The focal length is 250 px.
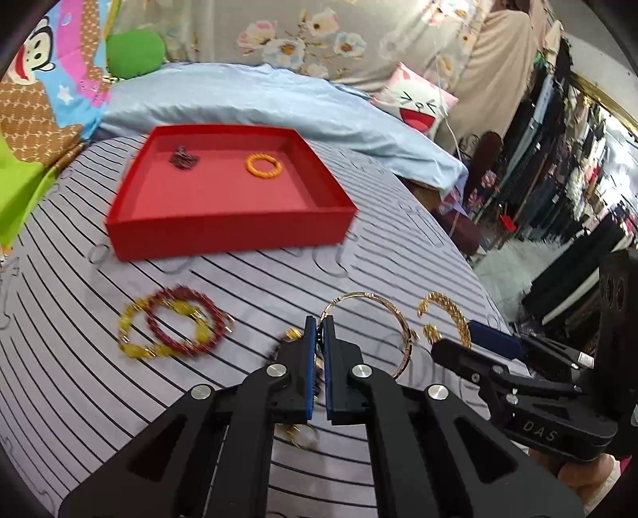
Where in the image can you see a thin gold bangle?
(393,323)

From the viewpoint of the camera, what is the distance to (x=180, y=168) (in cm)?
29.3

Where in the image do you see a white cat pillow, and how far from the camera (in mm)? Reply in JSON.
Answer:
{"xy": [419, 102], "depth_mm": 967}

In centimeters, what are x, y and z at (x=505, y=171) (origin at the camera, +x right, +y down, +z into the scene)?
(123.3, -57.4, 119.7)

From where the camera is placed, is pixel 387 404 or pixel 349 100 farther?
pixel 349 100

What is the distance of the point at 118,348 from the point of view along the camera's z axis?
131mm

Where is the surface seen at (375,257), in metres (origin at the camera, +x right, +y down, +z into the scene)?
(0.066, -0.002, 0.283)

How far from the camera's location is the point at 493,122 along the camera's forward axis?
1.055 metres

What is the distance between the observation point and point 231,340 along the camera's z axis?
17.2cm

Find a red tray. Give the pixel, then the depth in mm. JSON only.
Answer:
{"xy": [223, 229], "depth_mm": 197}

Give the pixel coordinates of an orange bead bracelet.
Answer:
(263, 164)

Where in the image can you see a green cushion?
[136,54]

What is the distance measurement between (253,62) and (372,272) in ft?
4.138

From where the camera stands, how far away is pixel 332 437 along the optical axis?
0.141 meters

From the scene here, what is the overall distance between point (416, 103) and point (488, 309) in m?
1.115

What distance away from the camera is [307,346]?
0.315 ft

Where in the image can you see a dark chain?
[184,157]

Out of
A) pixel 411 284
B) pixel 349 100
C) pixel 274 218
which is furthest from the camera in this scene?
pixel 349 100

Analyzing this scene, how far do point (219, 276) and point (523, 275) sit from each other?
321.3 cm

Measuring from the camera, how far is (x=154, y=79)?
55.9cm

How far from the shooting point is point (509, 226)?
6.898 feet

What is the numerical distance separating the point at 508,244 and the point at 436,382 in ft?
11.503
